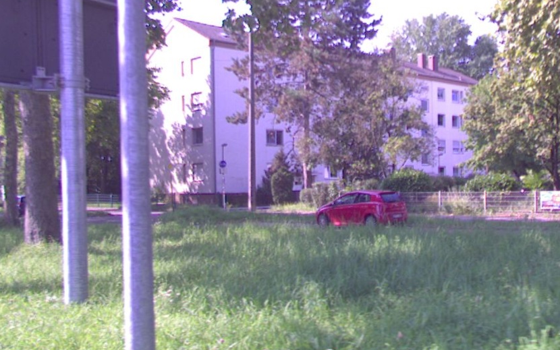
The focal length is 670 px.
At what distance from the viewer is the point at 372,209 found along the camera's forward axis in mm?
24227

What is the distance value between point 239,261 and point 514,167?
125ft

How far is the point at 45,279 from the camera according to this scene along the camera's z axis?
914 cm

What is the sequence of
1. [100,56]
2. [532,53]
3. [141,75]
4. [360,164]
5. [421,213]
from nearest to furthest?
1. [141,75]
2. [100,56]
3. [532,53]
4. [421,213]
5. [360,164]

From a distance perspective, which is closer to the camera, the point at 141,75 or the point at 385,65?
the point at 141,75

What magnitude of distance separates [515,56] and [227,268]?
17092mm

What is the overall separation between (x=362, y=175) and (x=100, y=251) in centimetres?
2751

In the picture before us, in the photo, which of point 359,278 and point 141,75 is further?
point 359,278

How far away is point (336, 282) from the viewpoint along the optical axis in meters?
6.89

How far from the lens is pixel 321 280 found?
694cm

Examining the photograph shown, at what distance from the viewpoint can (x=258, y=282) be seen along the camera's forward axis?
7535 millimetres

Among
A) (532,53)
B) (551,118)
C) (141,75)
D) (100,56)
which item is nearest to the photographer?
(141,75)

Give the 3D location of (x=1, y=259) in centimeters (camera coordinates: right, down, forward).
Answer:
(-444, 136, 1191)

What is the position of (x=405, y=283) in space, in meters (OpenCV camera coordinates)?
(1.23, 1.04, 6.48)

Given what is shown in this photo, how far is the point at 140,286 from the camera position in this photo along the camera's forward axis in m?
8.07

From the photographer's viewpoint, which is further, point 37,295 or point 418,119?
point 418,119

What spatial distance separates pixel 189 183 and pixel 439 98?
29593 mm

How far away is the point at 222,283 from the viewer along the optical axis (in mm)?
7673

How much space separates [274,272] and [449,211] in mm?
23135

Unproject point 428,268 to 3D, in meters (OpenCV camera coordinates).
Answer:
(1.53, 0.94, 6.78)

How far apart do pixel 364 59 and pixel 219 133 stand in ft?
52.7

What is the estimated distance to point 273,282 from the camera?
23.5 feet

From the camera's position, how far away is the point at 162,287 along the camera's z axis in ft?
26.1
